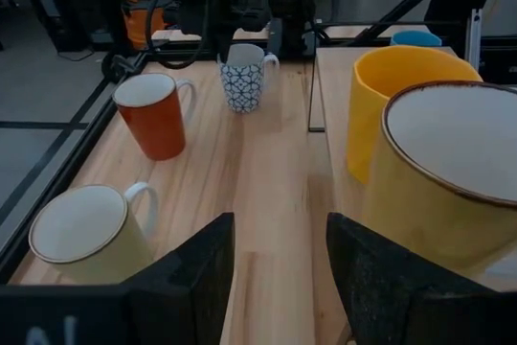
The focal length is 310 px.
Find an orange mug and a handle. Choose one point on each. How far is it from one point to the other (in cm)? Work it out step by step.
Orange mug: pixel (146, 97), depth ≈ 46.0 cm
Handle: pixel (139, 186), depth ≈ 36.4 cm
Offset in the image plane ≈ 13.2 cm
Depth offset = 46.0 - 36.4 = 9.6 cm
Total distance = √(offset in the image plane² + depth offset²) = √(13.2² + 9.6²) = 16.3 cm
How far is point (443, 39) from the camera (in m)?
0.680
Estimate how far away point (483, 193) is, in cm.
13.4
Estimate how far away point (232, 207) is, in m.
0.457
